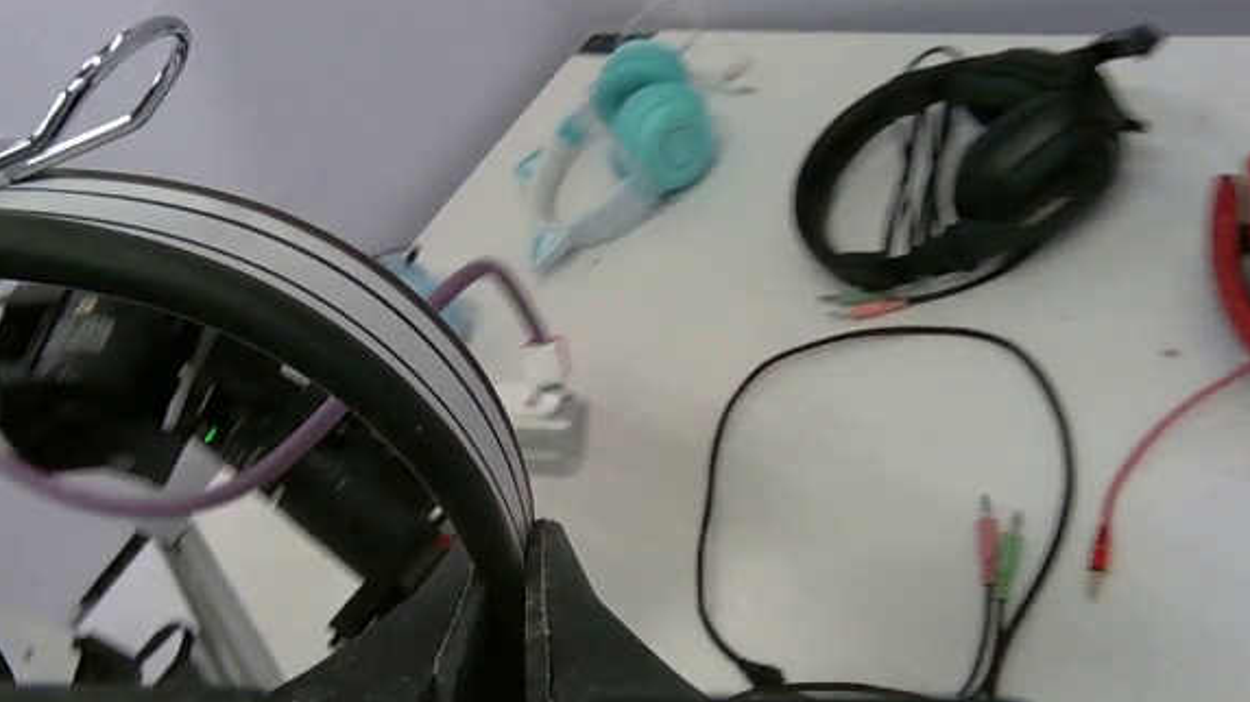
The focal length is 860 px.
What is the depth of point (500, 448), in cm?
12.0
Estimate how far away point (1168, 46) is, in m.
0.520
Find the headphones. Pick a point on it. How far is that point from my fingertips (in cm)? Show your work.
Where the fingertips would meet: pixel (518, 537), depth ~ 14.9 cm
Headphones: pixel (1041, 162), depth ~ 44.7 cm
Forward = object depth - fingertip depth = 44.7 - 14.9 = 29.8 cm
Right of the fingertips ~ 26.4 cm
Down from the fingertips ~ -16.4 cm
Total distance = sqrt(forward**2 + right**2 + down**2) = sqrt(29.8**2 + 26.4**2 + (-16.4)**2) = 43.1 cm
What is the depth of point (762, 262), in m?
0.616
